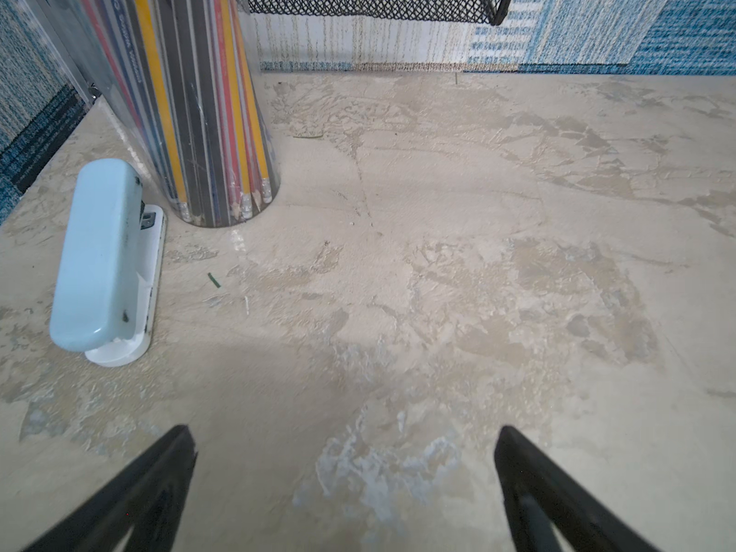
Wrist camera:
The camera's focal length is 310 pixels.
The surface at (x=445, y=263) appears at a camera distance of 210 millimeters.
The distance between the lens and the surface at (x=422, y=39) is 366 millimeters.
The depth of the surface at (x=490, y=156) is 272 millimeters.
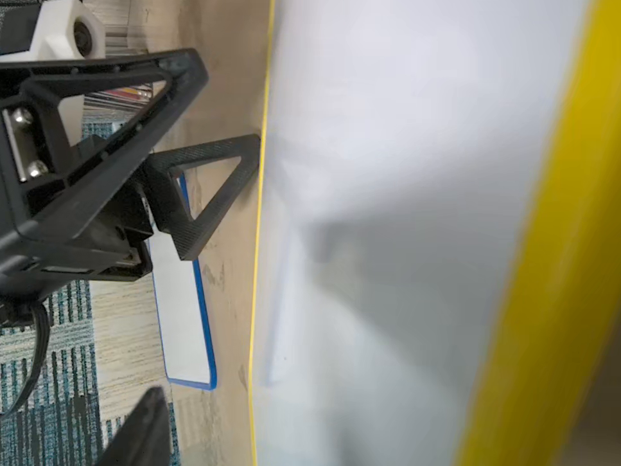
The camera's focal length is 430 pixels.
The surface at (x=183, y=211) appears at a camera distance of 259 millimeters.
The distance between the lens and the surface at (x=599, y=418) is 114 millimeters.
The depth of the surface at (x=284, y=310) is 261 millimeters.
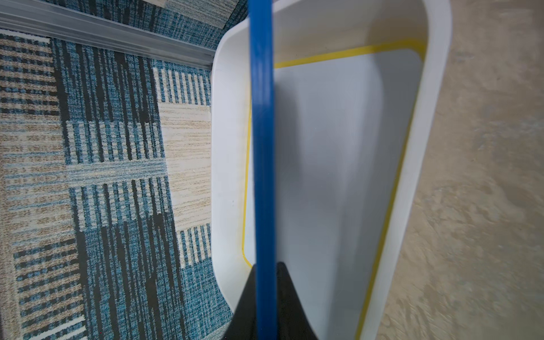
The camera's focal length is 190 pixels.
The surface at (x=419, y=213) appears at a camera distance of 161 millimeters.
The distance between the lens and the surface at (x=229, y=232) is 326 millimeters.
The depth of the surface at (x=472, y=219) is 138 millimeters.
